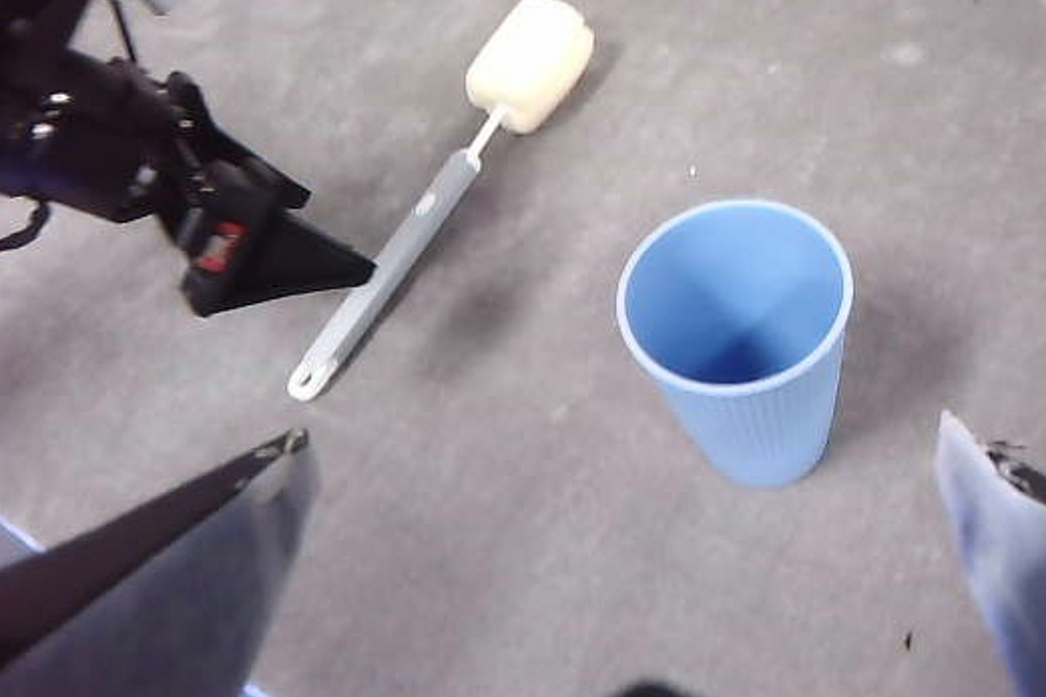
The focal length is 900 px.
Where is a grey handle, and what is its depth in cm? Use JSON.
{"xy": [332, 348], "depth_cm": 46.3}
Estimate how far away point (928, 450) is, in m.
0.370
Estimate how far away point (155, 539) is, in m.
0.093
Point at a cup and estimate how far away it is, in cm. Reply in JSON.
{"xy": [733, 298], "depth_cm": 36.2}
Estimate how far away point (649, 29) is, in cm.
56.6
